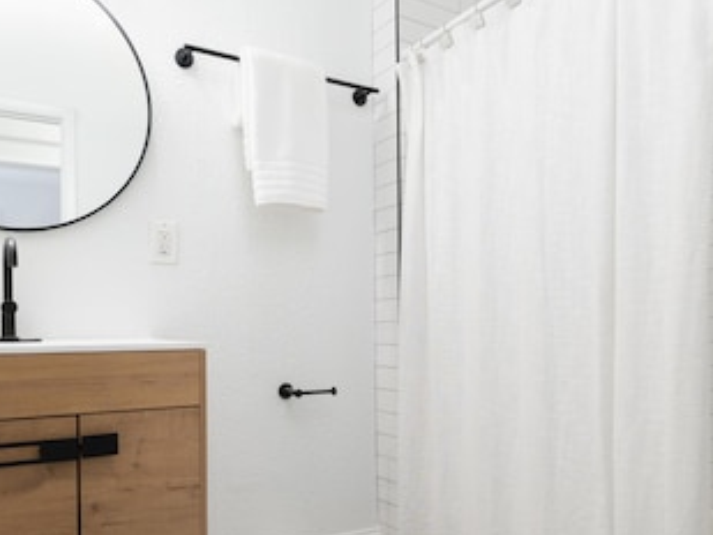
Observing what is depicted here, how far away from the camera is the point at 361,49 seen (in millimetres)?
2195

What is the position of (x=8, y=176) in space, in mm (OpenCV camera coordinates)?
(-885, -226, 1476)

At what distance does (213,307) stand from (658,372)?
115cm

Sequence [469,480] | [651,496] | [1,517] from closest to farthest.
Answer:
1. [1,517]
2. [651,496]
3. [469,480]

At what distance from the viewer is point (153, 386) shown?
1216 millimetres

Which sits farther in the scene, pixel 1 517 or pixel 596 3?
pixel 596 3

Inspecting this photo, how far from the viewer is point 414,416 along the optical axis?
6.30ft

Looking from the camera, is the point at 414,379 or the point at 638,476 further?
the point at 414,379

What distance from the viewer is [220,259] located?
5.85 ft

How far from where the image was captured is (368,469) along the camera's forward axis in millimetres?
2018

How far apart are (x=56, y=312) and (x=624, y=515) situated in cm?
145

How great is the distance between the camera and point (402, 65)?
2.06 meters

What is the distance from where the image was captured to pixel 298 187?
1.81m

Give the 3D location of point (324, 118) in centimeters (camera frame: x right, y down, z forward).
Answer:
(-11, -44, 190)

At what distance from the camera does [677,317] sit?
129 cm

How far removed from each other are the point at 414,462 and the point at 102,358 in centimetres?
110

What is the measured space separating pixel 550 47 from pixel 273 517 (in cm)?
152

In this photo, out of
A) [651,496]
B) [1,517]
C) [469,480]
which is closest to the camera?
[1,517]

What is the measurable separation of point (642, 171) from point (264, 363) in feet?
3.64

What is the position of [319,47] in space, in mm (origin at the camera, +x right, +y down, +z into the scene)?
(-138, -710, 2085)

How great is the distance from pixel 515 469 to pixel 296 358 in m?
0.72

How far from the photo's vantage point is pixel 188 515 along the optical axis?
3.99ft

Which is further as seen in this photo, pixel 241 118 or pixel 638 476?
pixel 241 118
